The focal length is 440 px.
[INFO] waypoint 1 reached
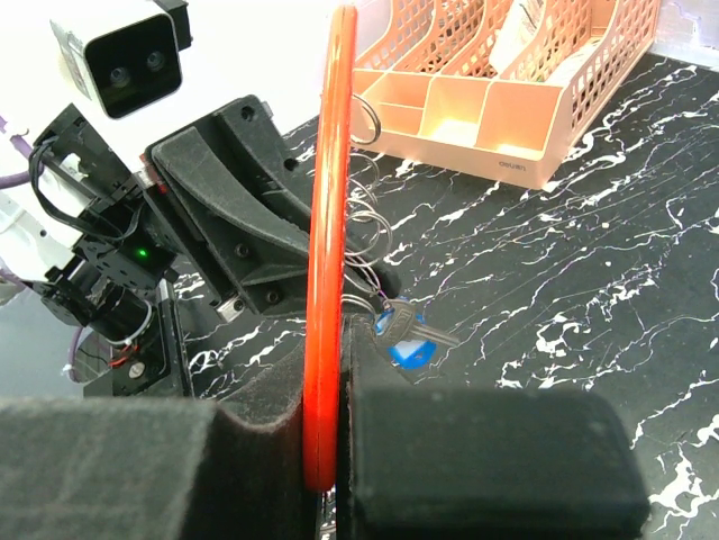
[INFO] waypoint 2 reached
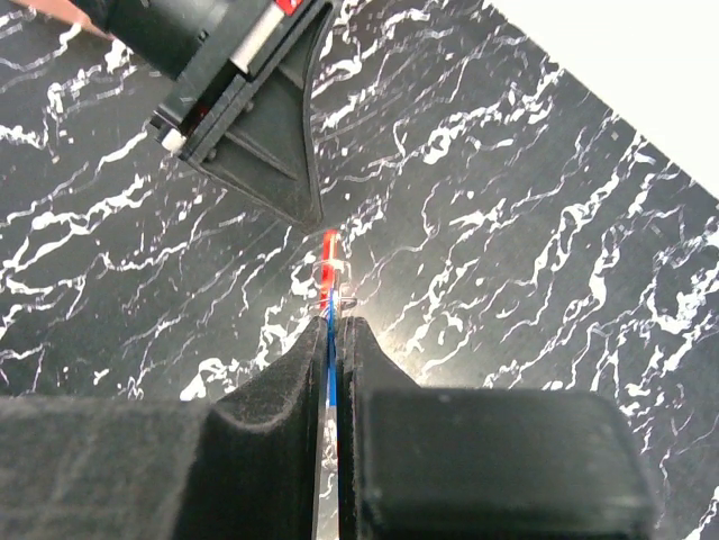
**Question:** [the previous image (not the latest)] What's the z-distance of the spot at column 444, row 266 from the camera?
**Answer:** 46.5 cm

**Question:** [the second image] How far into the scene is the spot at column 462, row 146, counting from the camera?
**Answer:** 46.6 cm

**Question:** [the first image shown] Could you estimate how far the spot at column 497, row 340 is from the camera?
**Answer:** 39.1 cm

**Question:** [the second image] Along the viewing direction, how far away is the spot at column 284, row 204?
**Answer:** 24.4 cm

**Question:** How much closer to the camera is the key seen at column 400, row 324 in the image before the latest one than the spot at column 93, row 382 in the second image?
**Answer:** 20.4 cm

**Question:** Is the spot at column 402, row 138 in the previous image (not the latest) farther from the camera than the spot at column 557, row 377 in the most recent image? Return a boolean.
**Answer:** true

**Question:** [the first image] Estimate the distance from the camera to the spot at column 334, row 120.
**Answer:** 9.2 cm

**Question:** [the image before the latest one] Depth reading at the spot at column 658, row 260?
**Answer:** 38.7 cm

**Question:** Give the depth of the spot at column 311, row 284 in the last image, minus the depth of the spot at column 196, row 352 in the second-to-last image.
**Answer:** -8.0 cm

